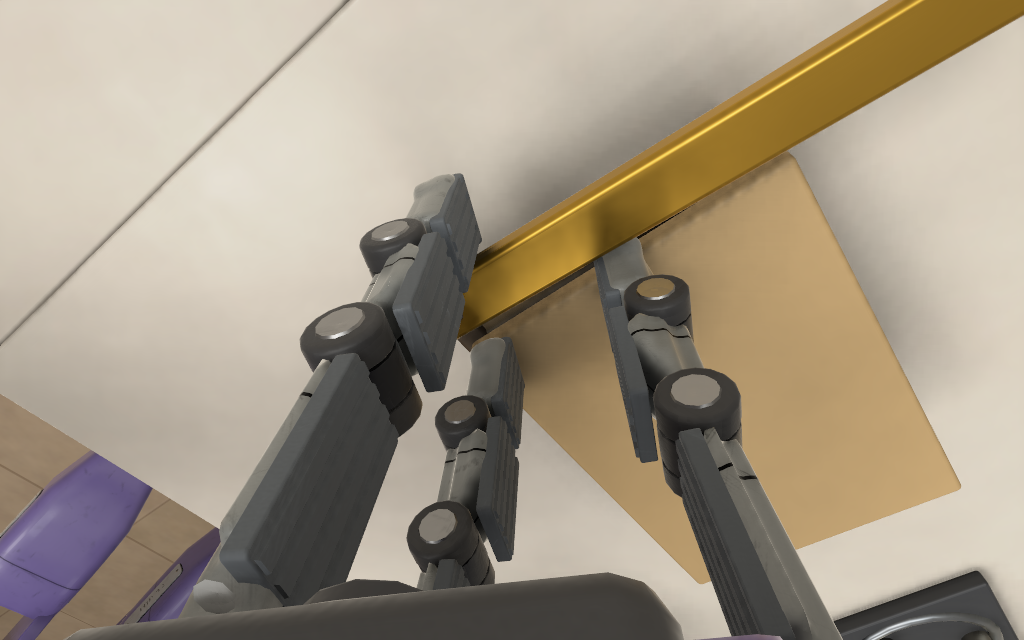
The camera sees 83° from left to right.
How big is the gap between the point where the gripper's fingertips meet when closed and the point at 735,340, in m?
0.068

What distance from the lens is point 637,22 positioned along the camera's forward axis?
0.187m

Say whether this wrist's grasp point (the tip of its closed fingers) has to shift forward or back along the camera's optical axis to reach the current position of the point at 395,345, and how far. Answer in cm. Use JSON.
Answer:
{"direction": "back", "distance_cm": 5.4}

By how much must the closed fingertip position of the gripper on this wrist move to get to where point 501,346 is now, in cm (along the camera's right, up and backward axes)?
(-1.2, -0.9, -2.3)

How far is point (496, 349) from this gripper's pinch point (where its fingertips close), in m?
0.027

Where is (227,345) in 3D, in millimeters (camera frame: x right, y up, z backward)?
(-125, -11, -255)

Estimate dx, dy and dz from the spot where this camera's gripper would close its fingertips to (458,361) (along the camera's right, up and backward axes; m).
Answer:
(-0.033, -0.019, -0.106)

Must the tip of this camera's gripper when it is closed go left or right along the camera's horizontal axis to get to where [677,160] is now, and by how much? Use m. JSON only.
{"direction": "right", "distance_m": 0.030}

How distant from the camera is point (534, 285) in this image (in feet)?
0.508

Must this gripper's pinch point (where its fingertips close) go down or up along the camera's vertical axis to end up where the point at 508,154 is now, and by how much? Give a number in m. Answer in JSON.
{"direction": "up", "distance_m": 0.059}

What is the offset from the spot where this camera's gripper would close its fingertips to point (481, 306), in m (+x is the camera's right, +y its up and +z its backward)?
(-0.018, 0.003, -0.004)

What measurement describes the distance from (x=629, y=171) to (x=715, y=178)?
0.068 ft

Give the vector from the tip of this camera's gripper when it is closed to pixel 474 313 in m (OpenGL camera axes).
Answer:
(-0.020, 0.001, -0.006)

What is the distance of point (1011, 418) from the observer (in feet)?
0.922

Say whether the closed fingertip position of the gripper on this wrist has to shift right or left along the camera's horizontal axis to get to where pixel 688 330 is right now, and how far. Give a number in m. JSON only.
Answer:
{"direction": "right", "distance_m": 0.031}

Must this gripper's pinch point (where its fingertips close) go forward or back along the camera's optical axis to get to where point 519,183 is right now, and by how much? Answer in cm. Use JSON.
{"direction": "forward", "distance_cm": 6.2}

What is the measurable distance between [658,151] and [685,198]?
0.045ft

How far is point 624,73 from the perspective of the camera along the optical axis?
7.70 inches

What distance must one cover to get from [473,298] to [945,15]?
0.121 meters

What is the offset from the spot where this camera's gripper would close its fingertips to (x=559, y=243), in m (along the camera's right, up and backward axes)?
(0.003, 0.019, 0.006)
